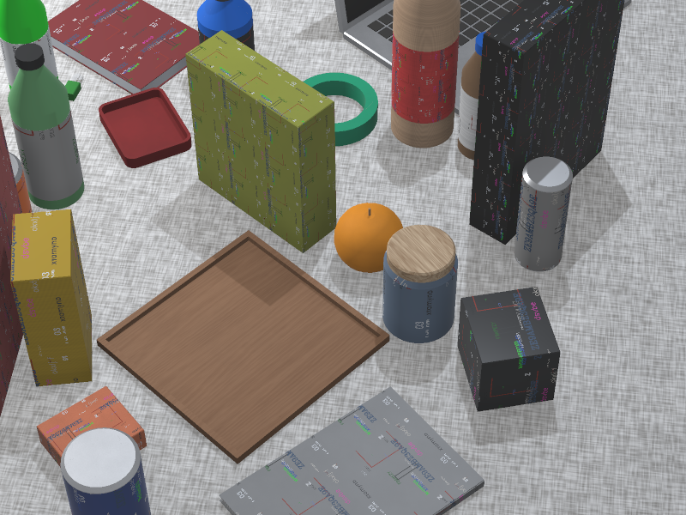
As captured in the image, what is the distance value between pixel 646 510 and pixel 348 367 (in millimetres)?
338

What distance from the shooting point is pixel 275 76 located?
1707 mm

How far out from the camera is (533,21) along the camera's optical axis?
64.18 inches

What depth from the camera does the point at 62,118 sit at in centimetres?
176.0

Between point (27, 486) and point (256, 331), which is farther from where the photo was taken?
point (256, 331)

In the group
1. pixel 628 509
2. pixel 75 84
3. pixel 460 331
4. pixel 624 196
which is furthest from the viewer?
pixel 75 84

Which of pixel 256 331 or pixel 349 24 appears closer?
pixel 256 331

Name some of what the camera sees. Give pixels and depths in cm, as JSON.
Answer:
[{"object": "tray", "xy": [145, 127], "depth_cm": 193.5}, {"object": "box", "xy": [263, 140], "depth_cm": 171.9}]

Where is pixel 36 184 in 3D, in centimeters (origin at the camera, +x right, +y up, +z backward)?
(-34.9, 8.3, -182.2)

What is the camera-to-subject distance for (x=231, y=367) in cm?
168.6

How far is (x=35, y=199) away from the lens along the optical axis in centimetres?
184.4

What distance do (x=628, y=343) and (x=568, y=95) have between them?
27.7 cm

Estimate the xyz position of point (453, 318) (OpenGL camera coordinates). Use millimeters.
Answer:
(118, -66, -1713)

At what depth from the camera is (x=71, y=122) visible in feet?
5.864

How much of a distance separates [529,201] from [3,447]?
60.5 centimetres

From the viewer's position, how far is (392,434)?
1.618 meters

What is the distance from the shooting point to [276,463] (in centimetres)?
159.5

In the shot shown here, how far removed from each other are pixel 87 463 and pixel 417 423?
1.136 feet
